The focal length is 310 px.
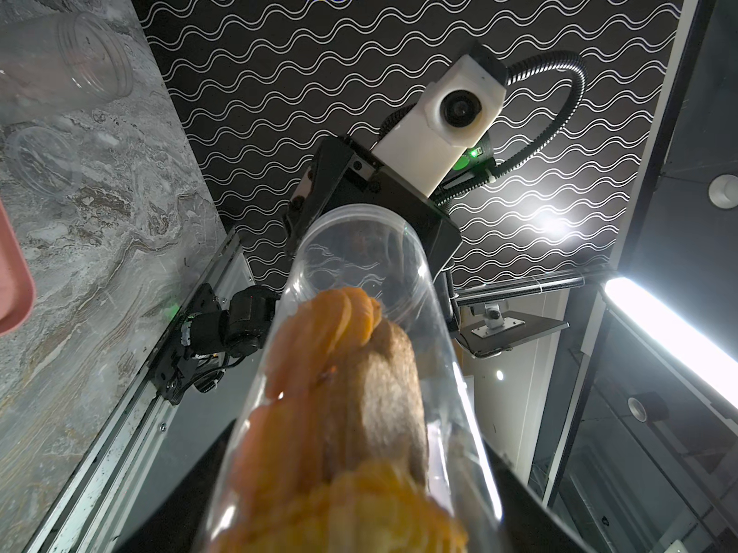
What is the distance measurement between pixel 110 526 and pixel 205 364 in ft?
0.694

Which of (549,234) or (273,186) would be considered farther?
(549,234)

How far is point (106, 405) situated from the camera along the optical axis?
33.8cm

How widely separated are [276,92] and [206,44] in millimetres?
139

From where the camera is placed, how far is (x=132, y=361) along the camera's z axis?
0.380 meters

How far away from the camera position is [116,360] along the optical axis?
0.357 metres

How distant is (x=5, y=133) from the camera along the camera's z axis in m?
0.261

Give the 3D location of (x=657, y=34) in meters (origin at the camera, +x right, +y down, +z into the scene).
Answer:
(0.518, -0.409, 0.567)

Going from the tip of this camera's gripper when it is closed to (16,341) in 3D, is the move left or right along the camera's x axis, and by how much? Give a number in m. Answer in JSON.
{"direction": "left", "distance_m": 0.304}

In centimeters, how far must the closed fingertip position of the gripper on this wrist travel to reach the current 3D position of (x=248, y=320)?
40.9

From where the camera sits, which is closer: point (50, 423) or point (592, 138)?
point (50, 423)

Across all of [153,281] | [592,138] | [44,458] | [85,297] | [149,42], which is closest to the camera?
[44,458]

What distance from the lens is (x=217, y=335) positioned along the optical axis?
0.471 meters

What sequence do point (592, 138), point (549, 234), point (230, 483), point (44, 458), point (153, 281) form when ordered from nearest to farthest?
1. point (230, 483)
2. point (44, 458)
3. point (153, 281)
4. point (592, 138)
5. point (549, 234)

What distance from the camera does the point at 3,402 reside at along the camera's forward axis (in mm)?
244

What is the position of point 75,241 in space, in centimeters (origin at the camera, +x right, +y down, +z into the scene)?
(-32.3, -3.6, 32.1)

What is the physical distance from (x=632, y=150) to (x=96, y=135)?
3.115 ft

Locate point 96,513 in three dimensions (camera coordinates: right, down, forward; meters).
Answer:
(-0.281, 0.228, 0.314)

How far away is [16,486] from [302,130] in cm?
60.0

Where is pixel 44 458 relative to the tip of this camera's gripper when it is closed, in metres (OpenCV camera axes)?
(-0.289, 0.109, 0.174)

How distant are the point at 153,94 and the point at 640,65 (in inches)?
34.46

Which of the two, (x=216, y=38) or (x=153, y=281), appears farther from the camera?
(x=216, y=38)

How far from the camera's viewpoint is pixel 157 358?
0.421 metres

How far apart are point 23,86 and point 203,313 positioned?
0.360m

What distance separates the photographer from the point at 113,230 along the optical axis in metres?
0.373

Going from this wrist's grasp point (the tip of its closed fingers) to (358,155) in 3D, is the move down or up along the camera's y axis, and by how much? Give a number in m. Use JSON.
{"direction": "up", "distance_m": 0.117}

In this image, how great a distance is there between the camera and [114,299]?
0.362m
